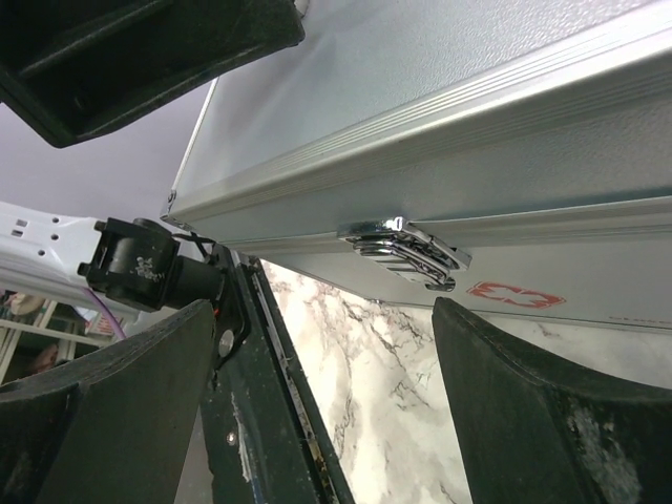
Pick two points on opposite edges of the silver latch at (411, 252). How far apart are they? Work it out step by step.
True size ~ 3.5 cm
Edge pixels: (356, 223), (451, 273)
Apparent size = sqrt((451 - 356)**2 + (273 - 223)**2) = 107 px
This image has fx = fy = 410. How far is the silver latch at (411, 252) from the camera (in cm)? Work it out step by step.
Distance = focal length * true size / apparent size = 410 * 3.5 / 107 = 13.4 cm
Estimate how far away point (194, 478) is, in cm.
40.8
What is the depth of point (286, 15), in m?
0.118
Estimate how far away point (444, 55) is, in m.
0.078
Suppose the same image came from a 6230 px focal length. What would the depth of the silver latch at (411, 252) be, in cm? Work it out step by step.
Distance = focal length * true size / apparent size = 6230 * 3.5 / 107 = 203.8 cm
